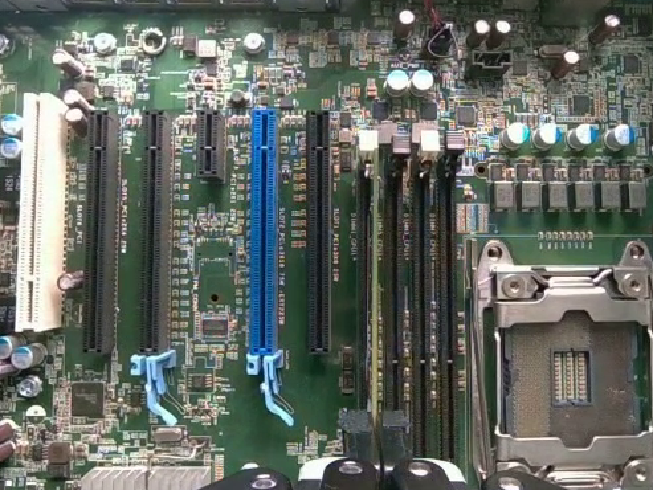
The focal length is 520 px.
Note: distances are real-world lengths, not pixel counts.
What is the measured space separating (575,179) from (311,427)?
0.14 metres

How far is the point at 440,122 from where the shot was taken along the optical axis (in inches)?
7.97

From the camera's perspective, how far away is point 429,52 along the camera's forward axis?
0.20 metres

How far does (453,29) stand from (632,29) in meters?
0.07

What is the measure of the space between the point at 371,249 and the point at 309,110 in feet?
0.20

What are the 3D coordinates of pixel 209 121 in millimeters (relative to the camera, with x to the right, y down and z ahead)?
(-44, -47, 197)

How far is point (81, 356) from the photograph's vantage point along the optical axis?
0.662 ft

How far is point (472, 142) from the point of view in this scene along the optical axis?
202 mm

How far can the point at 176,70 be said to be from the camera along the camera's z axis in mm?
206

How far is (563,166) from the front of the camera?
0.20m

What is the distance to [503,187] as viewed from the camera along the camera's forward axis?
196 millimetres

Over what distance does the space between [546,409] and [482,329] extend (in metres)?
0.04

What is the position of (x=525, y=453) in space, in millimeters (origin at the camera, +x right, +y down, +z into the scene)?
(74, 77, 191)

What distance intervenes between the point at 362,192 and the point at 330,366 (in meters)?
0.07

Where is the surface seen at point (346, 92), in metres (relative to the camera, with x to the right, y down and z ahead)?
(0.008, -0.060, 0.204)

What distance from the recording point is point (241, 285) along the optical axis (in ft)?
0.66

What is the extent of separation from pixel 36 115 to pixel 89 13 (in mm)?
49

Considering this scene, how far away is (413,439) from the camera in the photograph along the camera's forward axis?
19.5 centimetres
